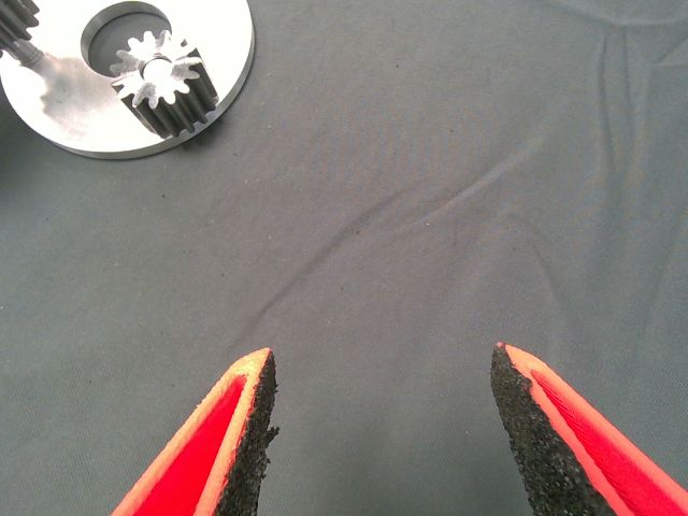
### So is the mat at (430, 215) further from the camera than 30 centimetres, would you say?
no

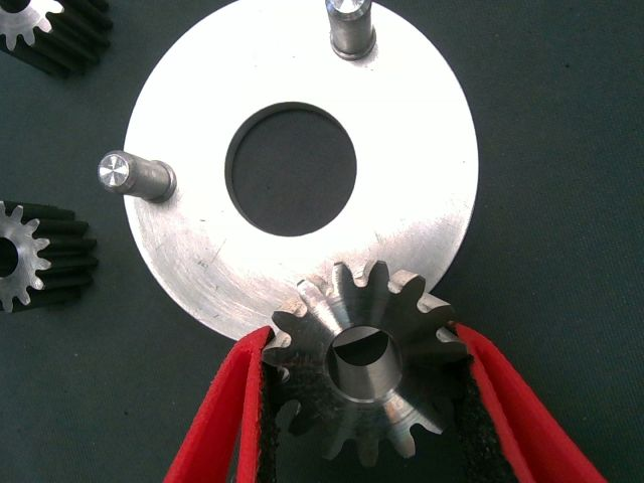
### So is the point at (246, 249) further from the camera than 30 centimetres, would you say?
no

